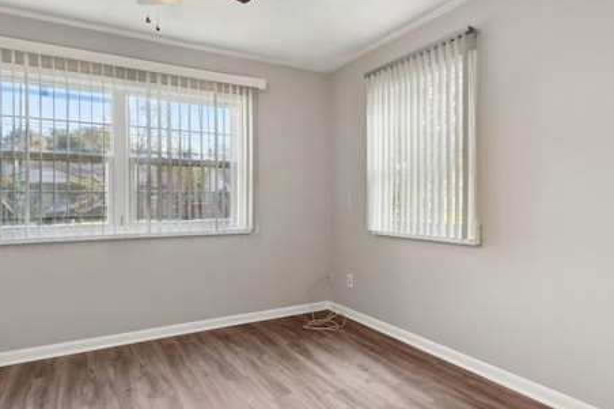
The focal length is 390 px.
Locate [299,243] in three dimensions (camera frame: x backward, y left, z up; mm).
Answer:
(-4097, 62, -406)

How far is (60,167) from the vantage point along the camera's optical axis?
3.11 meters

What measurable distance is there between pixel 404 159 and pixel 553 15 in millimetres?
1392

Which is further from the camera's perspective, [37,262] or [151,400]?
[37,262]

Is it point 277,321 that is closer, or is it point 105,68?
point 105,68

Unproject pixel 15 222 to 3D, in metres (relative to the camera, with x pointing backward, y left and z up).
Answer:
(-2.98, 2.06, -0.12)

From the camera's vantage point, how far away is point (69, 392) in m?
2.53

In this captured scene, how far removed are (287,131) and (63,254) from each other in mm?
2172

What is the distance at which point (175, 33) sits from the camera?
10.8ft

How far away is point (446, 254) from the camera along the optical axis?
9.26 feet

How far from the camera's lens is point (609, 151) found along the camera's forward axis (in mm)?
1867

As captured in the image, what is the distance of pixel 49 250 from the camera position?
3106mm

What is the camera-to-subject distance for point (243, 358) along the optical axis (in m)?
2.97

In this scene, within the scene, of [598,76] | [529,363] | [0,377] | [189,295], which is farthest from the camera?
[189,295]

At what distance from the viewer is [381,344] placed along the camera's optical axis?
3.19m

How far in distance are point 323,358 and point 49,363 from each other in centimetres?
196

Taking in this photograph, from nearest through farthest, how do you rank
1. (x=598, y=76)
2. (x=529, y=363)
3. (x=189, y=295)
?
(x=598, y=76) < (x=529, y=363) < (x=189, y=295)

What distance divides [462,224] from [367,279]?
1.32 meters

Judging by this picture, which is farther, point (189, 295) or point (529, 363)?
point (189, 295)

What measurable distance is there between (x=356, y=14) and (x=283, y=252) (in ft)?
7.48

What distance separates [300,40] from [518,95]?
1.88 m

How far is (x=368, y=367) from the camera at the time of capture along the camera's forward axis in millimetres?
2760

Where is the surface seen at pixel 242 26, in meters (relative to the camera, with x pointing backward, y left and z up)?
(-3.14, 0.50, 1.41)
